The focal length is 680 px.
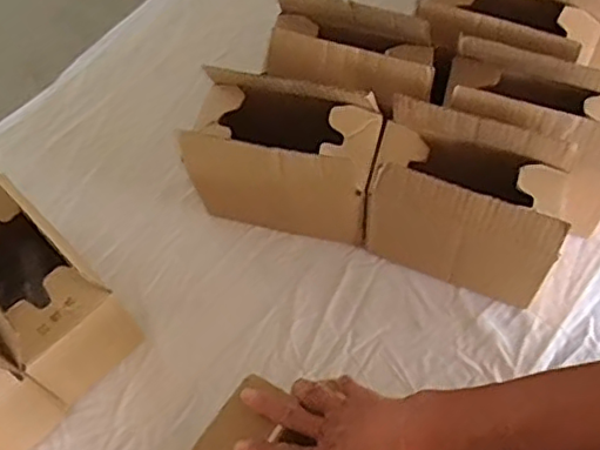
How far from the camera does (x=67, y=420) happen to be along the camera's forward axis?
67.9 cm

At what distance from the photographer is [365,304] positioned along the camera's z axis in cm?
71.1

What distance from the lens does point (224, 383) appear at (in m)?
0.68

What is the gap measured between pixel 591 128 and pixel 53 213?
0.55 meters

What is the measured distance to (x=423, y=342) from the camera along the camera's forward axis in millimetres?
684

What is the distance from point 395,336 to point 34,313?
339 mm

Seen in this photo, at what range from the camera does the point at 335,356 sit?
2.236 ft

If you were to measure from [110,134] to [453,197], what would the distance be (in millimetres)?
459

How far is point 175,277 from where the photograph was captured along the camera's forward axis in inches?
28.93

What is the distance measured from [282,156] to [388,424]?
0.875ft

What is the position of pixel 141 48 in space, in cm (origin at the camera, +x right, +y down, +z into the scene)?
(-21.5, -24.0, 94.1)

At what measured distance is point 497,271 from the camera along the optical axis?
65.3 centimetres

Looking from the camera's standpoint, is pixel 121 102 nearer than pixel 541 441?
No

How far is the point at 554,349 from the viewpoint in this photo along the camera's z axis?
678 millimetres

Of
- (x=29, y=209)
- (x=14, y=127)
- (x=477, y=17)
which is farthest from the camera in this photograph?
(x=14, y=127)

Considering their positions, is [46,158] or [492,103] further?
[46,158]

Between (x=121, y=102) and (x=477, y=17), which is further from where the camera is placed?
(x=121, y=102)

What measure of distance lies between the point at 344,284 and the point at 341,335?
0.06 metres

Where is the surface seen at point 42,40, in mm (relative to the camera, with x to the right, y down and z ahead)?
(-743, -534, 2015)

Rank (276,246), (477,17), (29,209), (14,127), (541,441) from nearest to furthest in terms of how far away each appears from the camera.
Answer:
(541,441), (29,209), (477,17), (276,246), (14,127)

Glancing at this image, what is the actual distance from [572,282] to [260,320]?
0.33 m

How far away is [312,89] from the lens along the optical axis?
65.7cm

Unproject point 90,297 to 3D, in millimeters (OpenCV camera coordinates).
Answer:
(-183, 64, 609)
